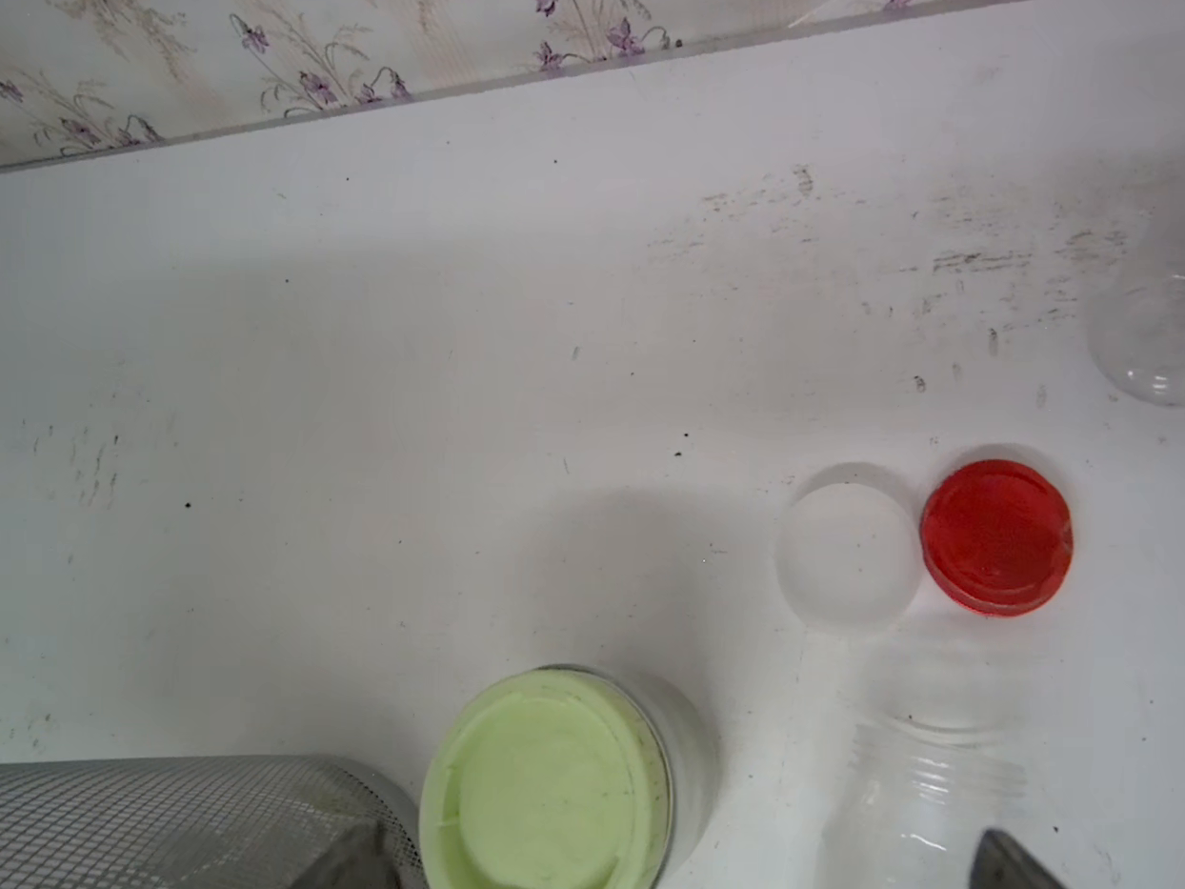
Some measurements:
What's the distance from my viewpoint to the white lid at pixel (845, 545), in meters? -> around 0.297 meters
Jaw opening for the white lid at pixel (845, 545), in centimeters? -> around 6.6 centimeters
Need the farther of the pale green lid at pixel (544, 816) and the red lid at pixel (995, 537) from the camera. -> the red lid
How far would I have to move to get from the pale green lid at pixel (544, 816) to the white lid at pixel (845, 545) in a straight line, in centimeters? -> around 17.0 centimeters
